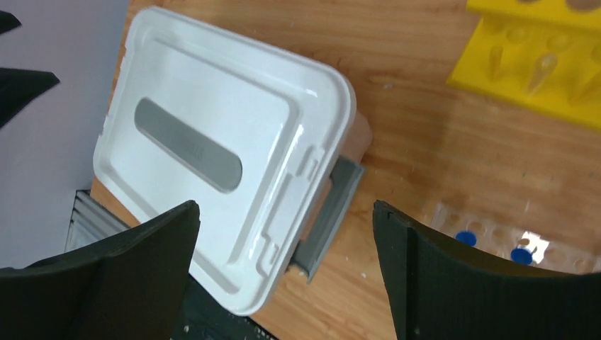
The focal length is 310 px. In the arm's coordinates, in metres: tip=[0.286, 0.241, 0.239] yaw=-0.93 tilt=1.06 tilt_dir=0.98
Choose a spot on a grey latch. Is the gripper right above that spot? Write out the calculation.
Grey latch: pixel (347, 173)
Going straight down, the gripper lands at: (350, 205)
Gap right in the picture ≈ -0.002 m
Gap up in the picture ≈ 0.024 m
Picture right, in the arm's axes = (cos(yaw), sin(yaw)) = (cos(-0.93), sin(-0.93)) = (0.598, -0.802)
Picture up, in the arm's axes = (-sin(yaw), cos(yaw)) = (0.802, 0.598)
Move = gap right · picture right + gap up · picture up = -0.002 · (0.598, -0.802) + 0.024 · (0.802, 0.598) = (0.018, 0.016) m
Goal = tip + move = (0.286, 0.241) + (0.018, 0.016) = (0.304, 0.257) m
Distance to move = √(0.018² + 0.016²) = 0.024 m
Lined up (within 0.02 m)? 0.024 ≥ 0.02, so no
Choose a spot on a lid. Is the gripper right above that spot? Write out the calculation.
Lid: pixel (230, 117)
Going straight down, the gripper lands at: (350, 205)
Gap right in the picture ≈ -0.093 m
Gap up in the picture ≈ 0.072 m
Picture right, in the arm's axes = (cos(yaw), sin(yaw)) = (cos(-0.93), sin(-0.93)) = (0.598, -0.802)
Picture up, in the arm's axes = (-sin(yaw), cos(yaw)) = (0.802, 0.598)
Move = gap right · picture right + gap up · picture up = -0.093 · (0.598, -0.802) + 0.072 · (0.802, 0.598) = (0.002, 0.118) m
Goal = tip + move = (0.286, 0.241) + (0.002, 0.118) = (0.288, 0.359) m
Distance to move = √(0.002² + 0.118²) = 0.118 m
Lined up (within 0.02 m)? 0.118 ≥ 0.02, so no
